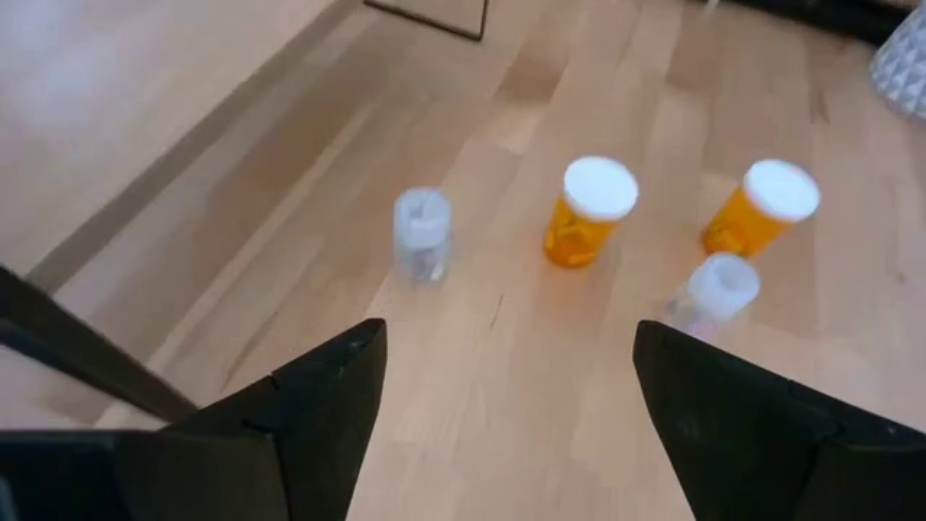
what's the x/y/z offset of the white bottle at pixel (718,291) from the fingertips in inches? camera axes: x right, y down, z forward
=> [5.2, -0.2, 6.0]
